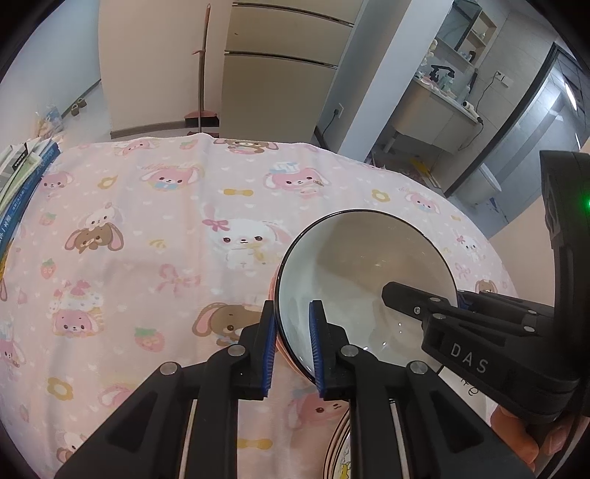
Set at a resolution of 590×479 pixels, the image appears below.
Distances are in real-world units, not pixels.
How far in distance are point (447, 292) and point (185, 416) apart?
0.523ft

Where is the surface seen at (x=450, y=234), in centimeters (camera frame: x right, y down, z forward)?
(28.0, -2.6, 33.7)

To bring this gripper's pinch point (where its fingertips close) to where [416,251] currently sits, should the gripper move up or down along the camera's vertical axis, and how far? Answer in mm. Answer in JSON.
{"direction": "up", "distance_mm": 33}

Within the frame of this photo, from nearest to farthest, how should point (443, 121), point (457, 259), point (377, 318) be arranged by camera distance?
1. point (377, 318)
2. point (457, 259)
3. point (443, 121)

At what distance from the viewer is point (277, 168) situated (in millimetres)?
298

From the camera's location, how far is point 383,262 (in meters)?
0.149

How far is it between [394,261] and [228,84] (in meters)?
1.059

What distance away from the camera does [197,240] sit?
214 mm

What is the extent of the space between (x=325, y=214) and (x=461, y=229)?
12.02 inches

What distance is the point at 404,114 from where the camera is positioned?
1167 millimetres

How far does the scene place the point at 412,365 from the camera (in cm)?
6.5

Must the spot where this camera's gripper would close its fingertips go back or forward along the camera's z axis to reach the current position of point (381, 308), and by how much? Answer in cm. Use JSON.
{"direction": "forward", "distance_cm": 2.2}

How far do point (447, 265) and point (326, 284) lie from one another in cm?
8.4

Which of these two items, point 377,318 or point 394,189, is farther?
point 394,189

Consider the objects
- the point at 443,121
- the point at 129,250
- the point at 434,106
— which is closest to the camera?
the point at 129,250

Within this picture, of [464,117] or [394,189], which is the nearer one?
[394,189]

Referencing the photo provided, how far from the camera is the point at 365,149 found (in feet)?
4.591

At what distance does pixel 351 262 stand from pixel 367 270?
1.4 cm

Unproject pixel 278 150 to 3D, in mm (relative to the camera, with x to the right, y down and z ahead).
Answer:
(-24, -147, 319)

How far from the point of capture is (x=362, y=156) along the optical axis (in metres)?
1.459

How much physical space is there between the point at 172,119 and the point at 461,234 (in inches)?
67.29

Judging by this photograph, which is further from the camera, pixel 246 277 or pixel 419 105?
pixel 419 105

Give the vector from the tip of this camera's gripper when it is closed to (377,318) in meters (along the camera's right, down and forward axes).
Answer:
(0.060, 0.016, 0.020)

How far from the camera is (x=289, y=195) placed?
0.908 feet

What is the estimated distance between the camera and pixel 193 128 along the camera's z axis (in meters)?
1.259

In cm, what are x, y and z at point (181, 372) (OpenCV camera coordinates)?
(-3.9, 4.2, 6.2)

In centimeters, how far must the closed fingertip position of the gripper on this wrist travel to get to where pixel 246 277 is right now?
9.2
